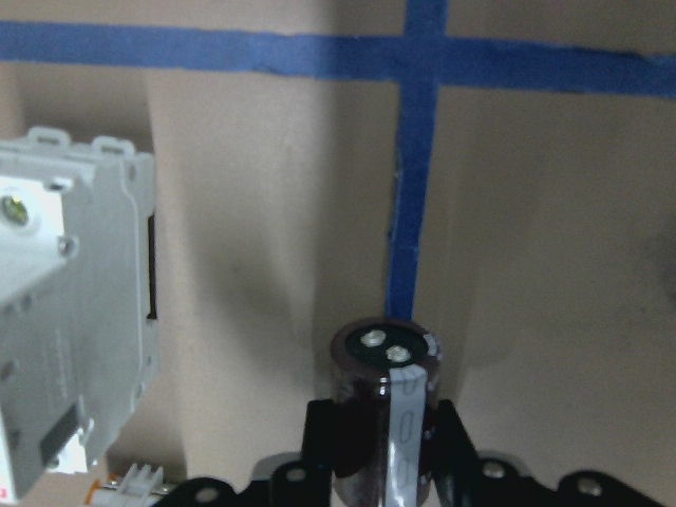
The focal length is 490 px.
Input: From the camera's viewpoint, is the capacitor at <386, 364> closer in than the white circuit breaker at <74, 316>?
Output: No.
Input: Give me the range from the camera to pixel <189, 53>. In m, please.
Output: 0.125 m.
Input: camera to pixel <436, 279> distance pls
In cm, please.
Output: 14.3 cm.
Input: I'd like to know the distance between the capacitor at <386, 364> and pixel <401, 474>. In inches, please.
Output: 1.3 in.
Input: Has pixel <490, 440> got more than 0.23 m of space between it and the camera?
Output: No.
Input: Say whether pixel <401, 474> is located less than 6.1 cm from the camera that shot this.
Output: No.
